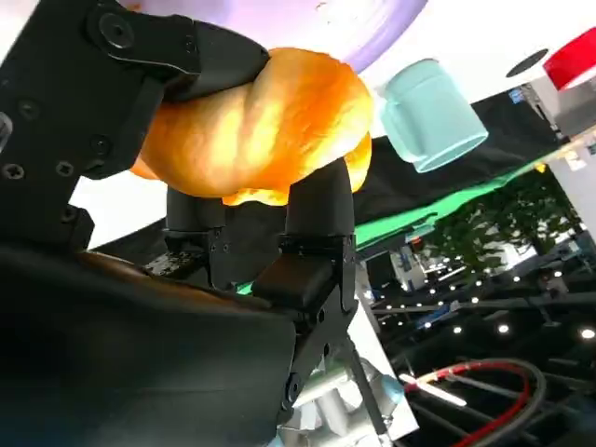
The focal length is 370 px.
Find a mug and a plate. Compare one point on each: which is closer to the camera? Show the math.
Mug: at (428, 112), depth ~ 35.4 cm
Plate: at (308, 20), depth ~ 22.9 cm
Depths: 22.9 < 35.4
Answer: plate
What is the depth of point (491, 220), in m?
4.121
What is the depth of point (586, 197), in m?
2.298
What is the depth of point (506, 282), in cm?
486.0
